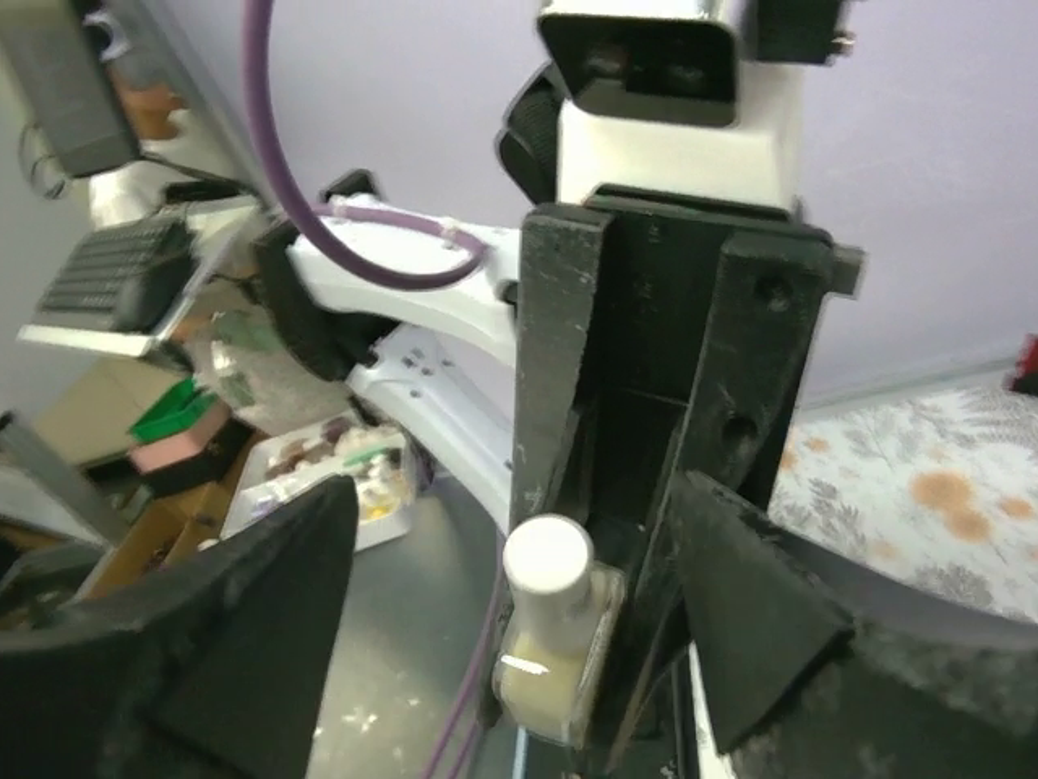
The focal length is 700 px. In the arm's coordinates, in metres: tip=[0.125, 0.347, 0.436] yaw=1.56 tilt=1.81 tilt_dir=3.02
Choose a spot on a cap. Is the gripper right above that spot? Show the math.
Cap: at (549, 562)
Where the gripper would land: below the picture
Gap right in the picture ~ 0.008 m
Gap up in the picture ~ -0.025 m (measured parallel to the ground, though from here the point appears above the landing spot)
Picture right, in the arm's axes = (cos(yaw), sin(yaw)) = (cos(1.56), sin(1.56)) = (0.011, 1.000)
Picture up, in the arm's axes = (-sin(yaw), cos(yaw)) = (-1.000, 0.011)
Move = gap right * picture right + gap up * picture up = 0.008 * (0.011, 1.000) + (-0.025) * (-1.000, 0.011) = (0.025, 0.008) m
Goal = tip + move = (0.125, 0.347) + (0.025, 0.008) = (0.150, 0.355) m
Length of the move = sqrt(0.025**2 + 0.008**2) = 0.026 m
Lined up (within 0.02 m)? 0.026 >= 0.02, so no
